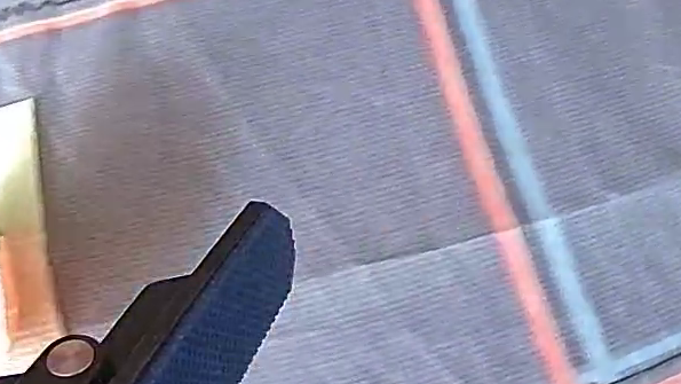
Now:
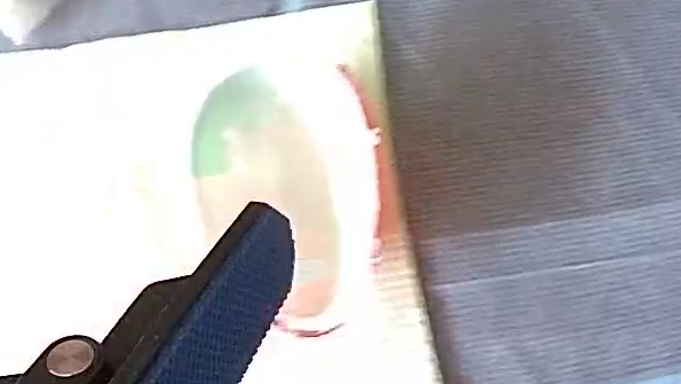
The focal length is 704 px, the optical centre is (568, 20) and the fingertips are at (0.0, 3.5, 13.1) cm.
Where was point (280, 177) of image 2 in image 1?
out of view
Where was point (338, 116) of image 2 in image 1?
out of view
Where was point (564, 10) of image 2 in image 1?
[197, 87]
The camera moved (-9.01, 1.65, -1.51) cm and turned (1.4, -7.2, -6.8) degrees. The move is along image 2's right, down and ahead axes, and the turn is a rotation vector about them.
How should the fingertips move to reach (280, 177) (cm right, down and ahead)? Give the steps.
Match in image 1: out of view, so can't triangulate
Depth by eye ≈ 17.7 cm
Right of the camera ≈ -7.8 cm
Down from the camera ≈ 4.3 cm
From the fingertips = (right, down, depth) - fingertips = (-7.8, 4.3, 17.7) - (0.0, 3.5, 13.1) = (-7.8, 0.8, 4.6) cm
Between the fingers? no
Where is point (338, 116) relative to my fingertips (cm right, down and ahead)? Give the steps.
Match in image 1: out of view, so can't triangulate
Depth by eye ≈ 17.0 cm
Right of the camera ≈ -5.8 cm
Down from the camera ≈ 2.4 cm
From the fingertips = (right, down, depth) - fingertips = (-5.8, 2.4, 17.0) - (0.0, 3.5, 13.1) = (-5.8, -1.1, 3.9) cm
Between the fingers? no
